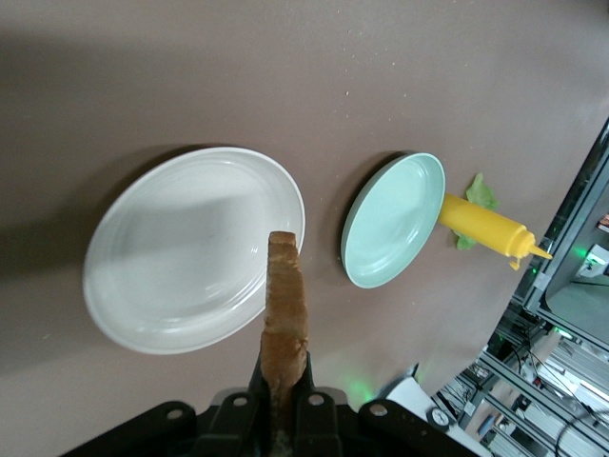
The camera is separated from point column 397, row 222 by five hundred thirty-three millimetres.
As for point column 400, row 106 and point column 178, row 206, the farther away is point column 400, row 106.
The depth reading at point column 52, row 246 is two hundred fifty-six millimetres.
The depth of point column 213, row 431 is ninety-six millimetres.
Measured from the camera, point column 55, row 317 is two hundred seventy-nine millimetres away.
